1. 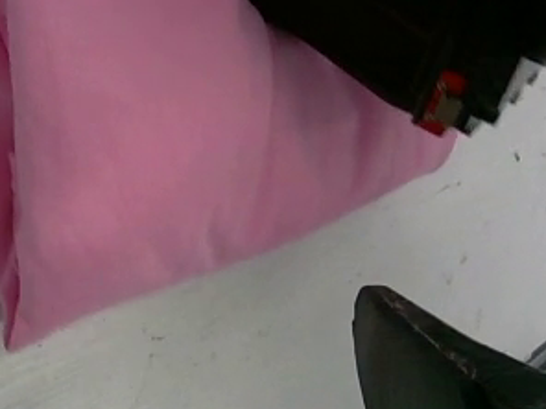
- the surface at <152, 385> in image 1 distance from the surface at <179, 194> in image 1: 3.4 in
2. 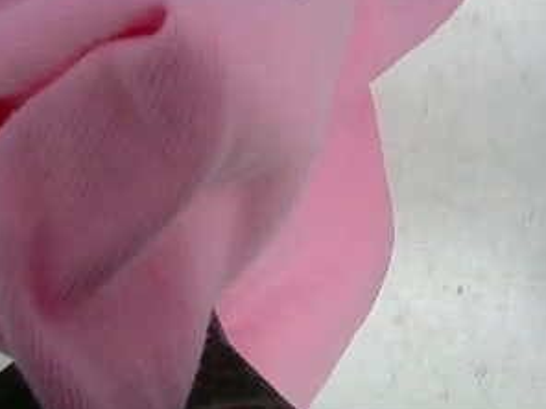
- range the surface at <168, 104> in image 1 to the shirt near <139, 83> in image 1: 0.6 in
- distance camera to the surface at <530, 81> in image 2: 13.1 in
